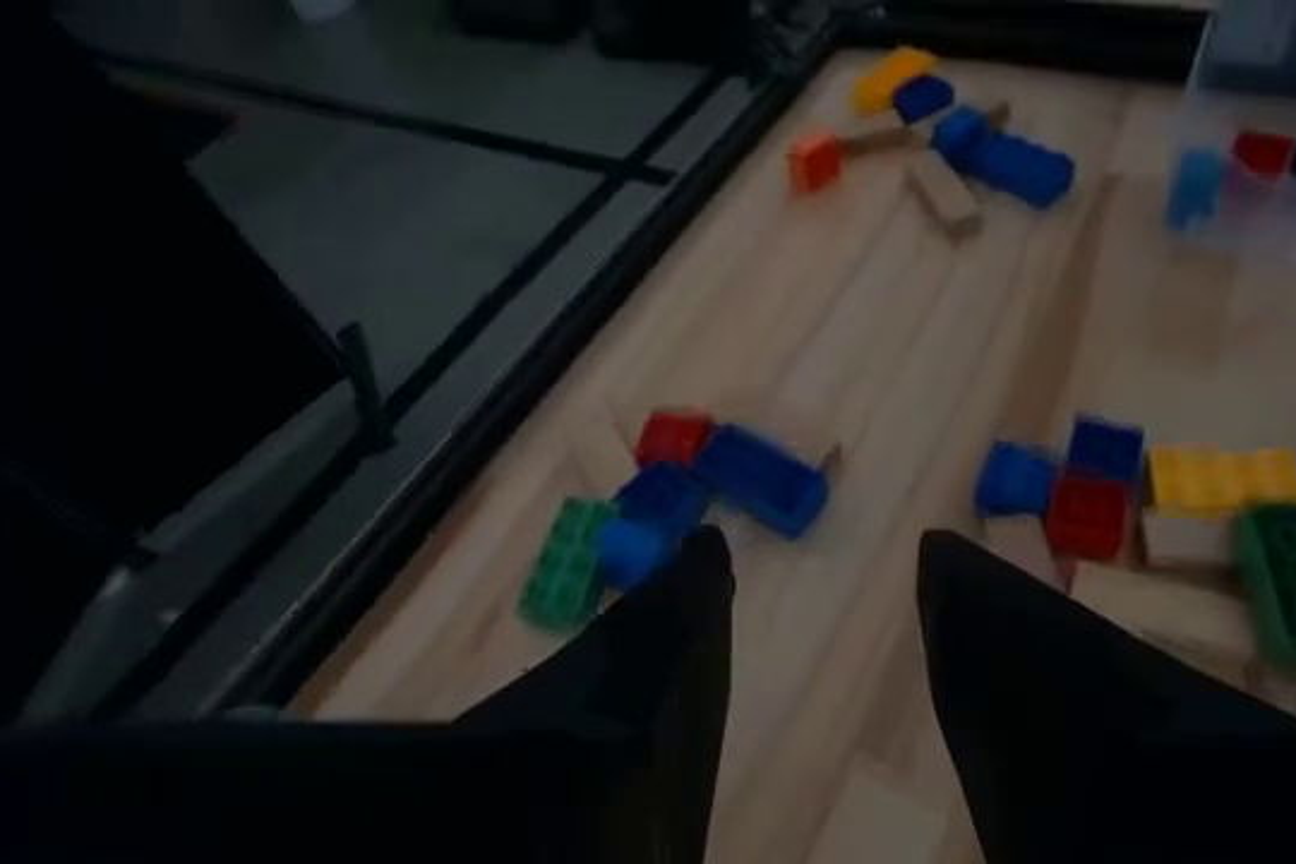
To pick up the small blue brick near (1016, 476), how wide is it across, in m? About 0.032 m
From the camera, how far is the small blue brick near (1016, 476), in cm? About 36.4 cm
